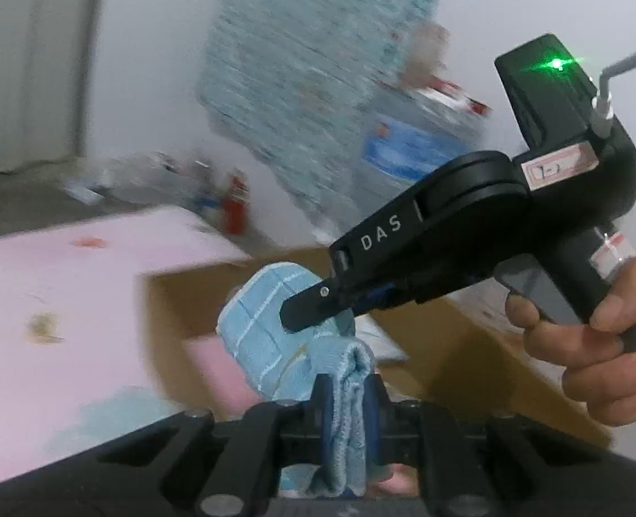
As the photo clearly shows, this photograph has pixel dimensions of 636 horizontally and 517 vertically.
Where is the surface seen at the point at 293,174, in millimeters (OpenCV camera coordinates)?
(-90, -306, 1494)

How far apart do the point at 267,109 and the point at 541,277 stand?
5.155 ft

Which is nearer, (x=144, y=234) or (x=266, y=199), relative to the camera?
(x=144, y=234)

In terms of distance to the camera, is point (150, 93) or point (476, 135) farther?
point (150, 93)

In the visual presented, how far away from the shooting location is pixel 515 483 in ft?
0.207

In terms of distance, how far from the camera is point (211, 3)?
5.726 feet

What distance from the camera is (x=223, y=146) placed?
1935 millimetres

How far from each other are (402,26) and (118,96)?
1.480 m

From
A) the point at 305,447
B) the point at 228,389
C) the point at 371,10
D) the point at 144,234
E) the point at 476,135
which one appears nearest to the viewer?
the point at 305,447

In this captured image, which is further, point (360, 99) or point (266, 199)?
point (266, 199)

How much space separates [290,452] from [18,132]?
2.473 meters

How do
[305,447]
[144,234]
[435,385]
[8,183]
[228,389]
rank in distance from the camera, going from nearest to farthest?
[305,447], [228,389], [435,385], [144,234], [8,183]

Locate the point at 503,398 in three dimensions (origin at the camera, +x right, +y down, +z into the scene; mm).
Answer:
(204, 153, 407)

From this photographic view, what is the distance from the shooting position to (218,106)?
1.838 metres

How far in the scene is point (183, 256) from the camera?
621 mm

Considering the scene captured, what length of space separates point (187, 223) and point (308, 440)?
677 millimetres

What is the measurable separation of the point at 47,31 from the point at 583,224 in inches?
95.31

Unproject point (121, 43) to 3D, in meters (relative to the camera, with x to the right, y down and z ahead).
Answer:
(-0.967, -1.049, 1.670)

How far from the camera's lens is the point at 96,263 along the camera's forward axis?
0.550m

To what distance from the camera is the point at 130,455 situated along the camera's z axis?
7.5cm

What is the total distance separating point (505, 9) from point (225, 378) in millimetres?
982

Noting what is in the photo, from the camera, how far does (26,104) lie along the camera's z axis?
1.727m

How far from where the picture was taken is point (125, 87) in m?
1.811
